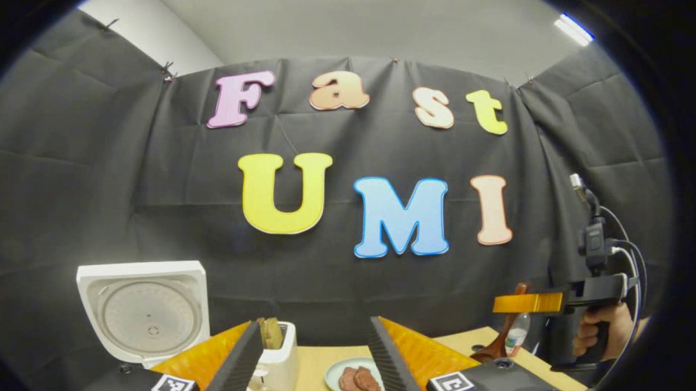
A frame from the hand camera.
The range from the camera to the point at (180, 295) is 34 cm.
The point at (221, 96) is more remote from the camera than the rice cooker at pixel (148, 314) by 68 cm.
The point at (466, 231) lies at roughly 86 cm from the camera.
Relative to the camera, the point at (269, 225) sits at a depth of 85 cm.
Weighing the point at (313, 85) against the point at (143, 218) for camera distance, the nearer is the point at (143, 218).
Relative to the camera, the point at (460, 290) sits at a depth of 82 cm.
